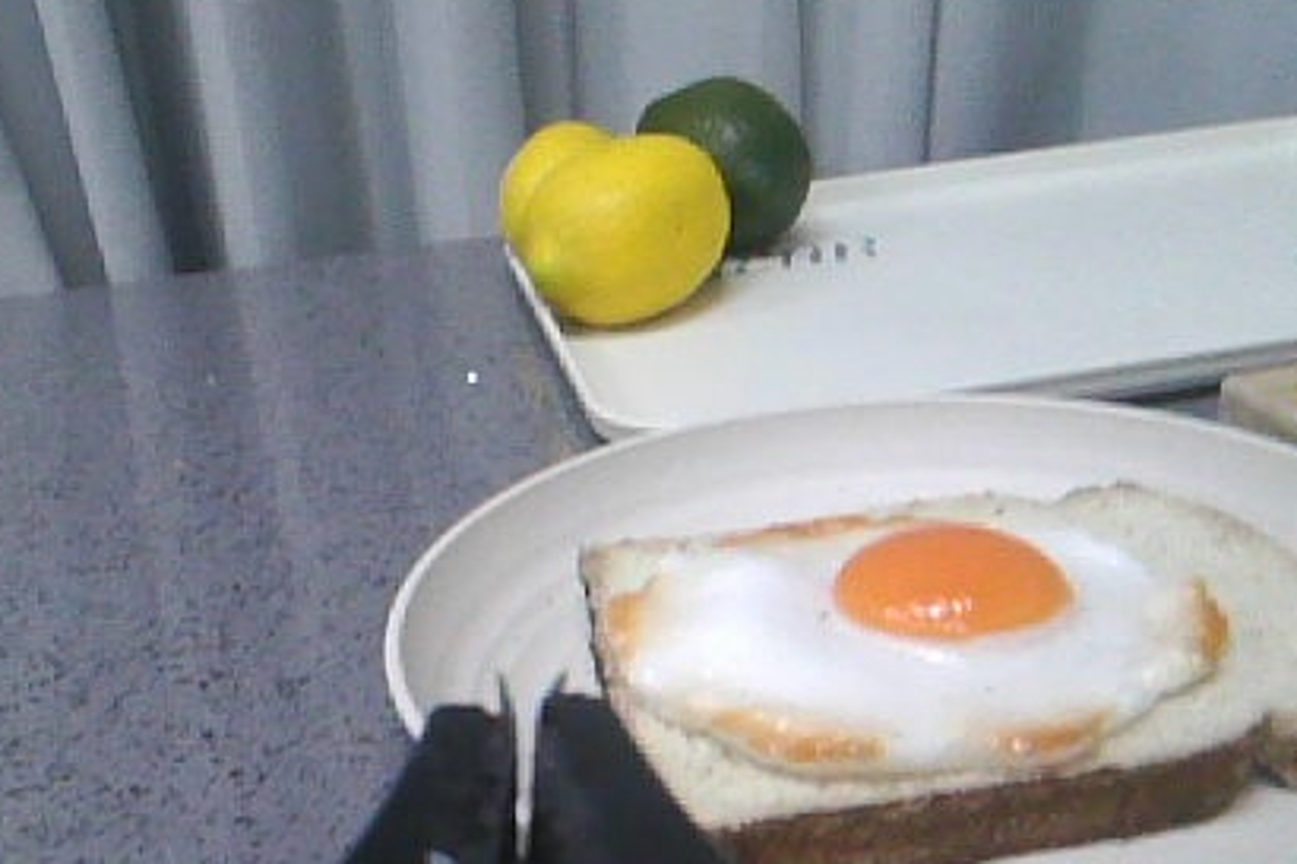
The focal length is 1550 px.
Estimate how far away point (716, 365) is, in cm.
50.3
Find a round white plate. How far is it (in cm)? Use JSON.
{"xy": [485, 618], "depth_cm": 32.7}
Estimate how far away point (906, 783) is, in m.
0.25
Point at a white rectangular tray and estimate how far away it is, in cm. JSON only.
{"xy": [1153, 264], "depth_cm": 55.3}
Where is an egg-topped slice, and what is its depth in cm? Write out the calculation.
Location: (843, 650)
Edge pixels: (615, 665), (1221, 625)
Size in pixels = sqrt((1221 - 615)^2 + (665 - 625)^2) = 607 px
Actual size ≈ 10.7 cm
Distance from the camera = focal length * actual size / size in pixels = 1550 * 10.7 / 607 = 27.3 cm
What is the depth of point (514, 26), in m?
0.70
